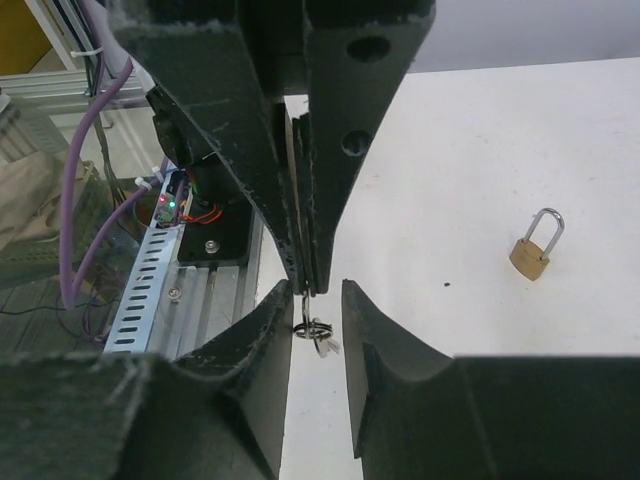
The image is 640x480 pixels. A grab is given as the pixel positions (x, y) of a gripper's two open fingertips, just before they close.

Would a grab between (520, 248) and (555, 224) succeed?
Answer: Yes

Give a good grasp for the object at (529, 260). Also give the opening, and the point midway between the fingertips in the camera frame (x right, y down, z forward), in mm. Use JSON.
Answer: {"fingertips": [[504, 219], [580, 259]], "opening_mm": 64, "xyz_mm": [178, -4, 314]}

